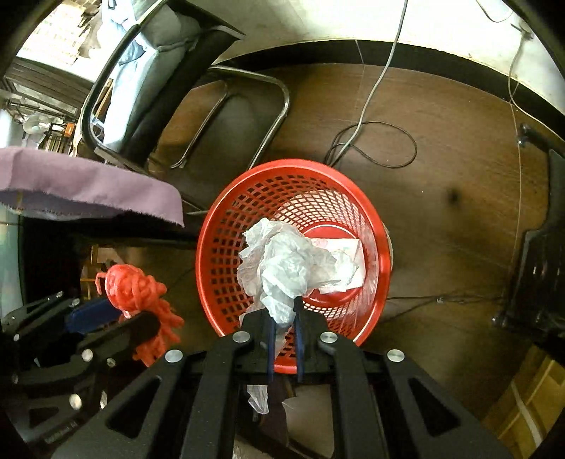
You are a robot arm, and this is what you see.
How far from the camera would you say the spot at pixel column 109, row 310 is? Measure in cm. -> approx. 9.7 cm
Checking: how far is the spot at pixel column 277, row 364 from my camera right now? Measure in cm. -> approx. 18.8 cm
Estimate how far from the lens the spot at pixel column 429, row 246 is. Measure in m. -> approx. 0.466 m
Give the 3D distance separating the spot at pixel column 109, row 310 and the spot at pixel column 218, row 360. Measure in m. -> approx. 0.091 m
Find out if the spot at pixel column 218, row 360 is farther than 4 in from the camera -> no
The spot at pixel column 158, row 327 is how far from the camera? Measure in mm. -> approx. 94 mm
